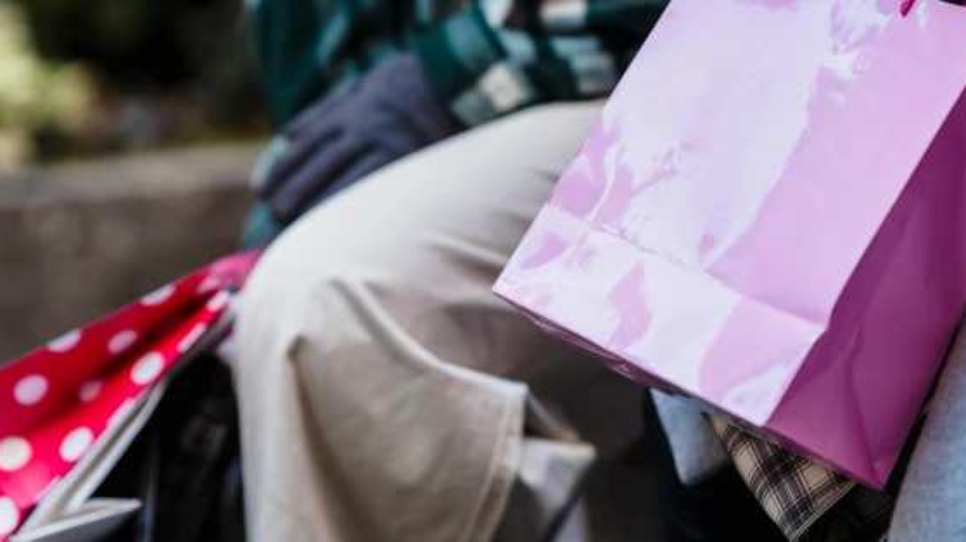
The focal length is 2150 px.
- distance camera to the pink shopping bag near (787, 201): 110 centimeters
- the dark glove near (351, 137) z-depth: 149 centimeters
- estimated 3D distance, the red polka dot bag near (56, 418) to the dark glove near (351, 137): 28 centimeters
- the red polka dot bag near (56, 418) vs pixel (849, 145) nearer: Pixel (849, 145)
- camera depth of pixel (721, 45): 116 centimeters
